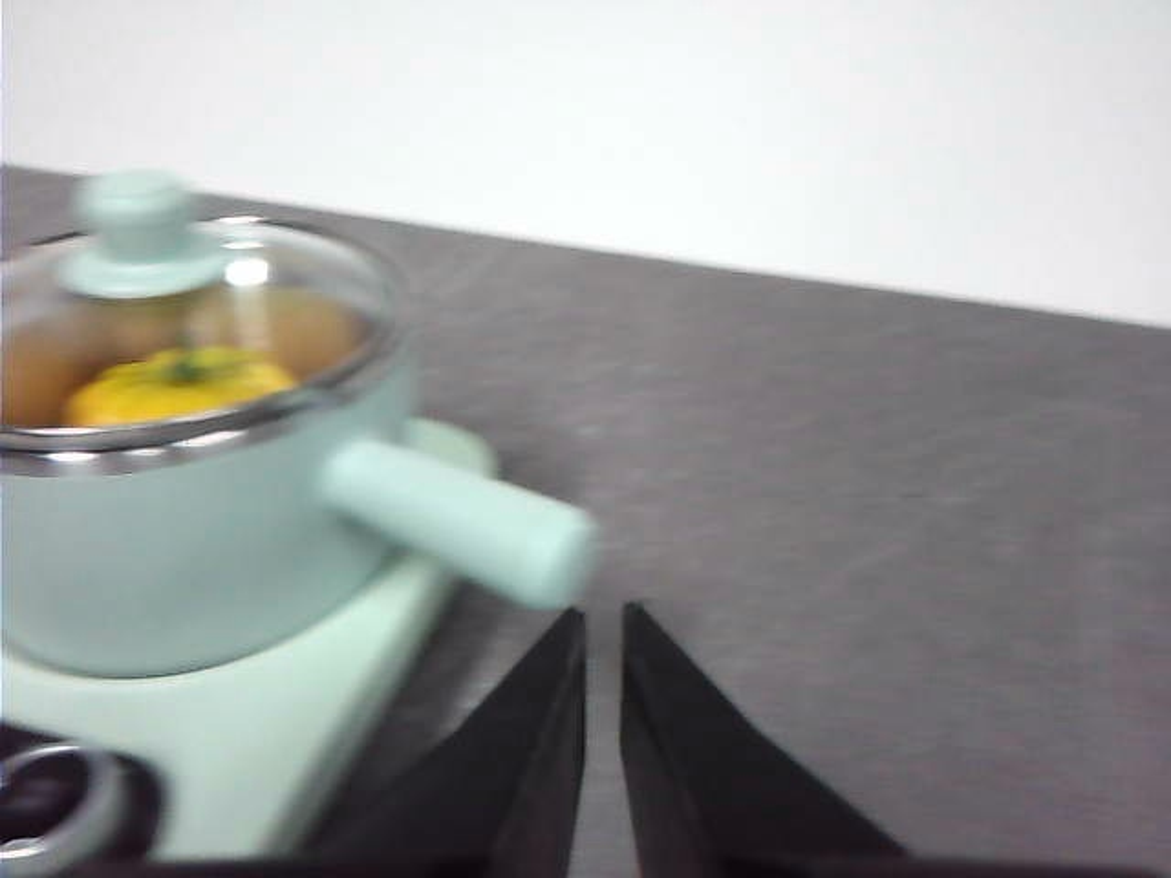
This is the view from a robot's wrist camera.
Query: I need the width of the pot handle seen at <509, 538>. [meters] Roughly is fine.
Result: 0.03 m
